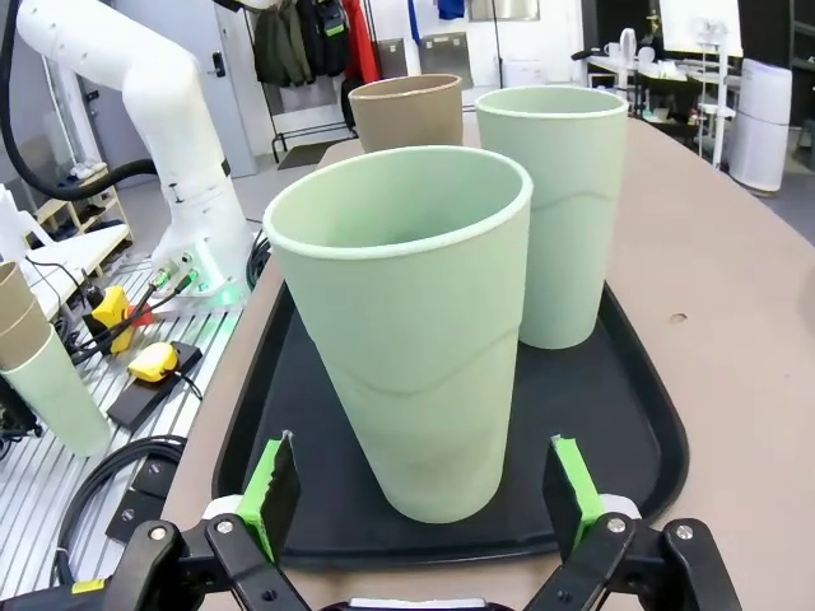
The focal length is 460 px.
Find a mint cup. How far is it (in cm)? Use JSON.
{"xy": [442, 267], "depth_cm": 11.5}
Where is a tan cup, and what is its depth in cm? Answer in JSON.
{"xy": [409, 111], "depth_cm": 28.9}
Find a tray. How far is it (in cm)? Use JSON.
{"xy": [595, 393], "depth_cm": 26.1}
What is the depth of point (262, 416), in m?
0.286
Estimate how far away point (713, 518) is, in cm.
18.5
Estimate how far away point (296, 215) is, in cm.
15.8
